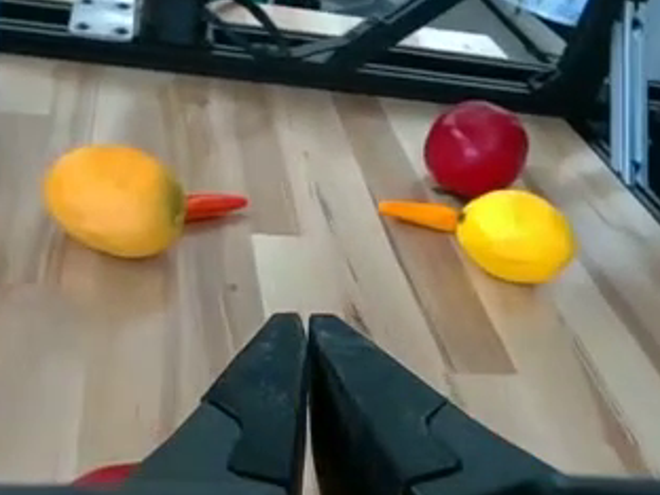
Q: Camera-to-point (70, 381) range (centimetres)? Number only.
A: 29.4
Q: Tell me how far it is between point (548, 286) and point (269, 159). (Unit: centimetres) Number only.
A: 19.8
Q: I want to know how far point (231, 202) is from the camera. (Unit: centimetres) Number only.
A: 41.3
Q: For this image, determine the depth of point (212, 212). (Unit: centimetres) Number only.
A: 40.5
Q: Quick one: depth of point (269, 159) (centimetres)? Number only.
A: 47.7
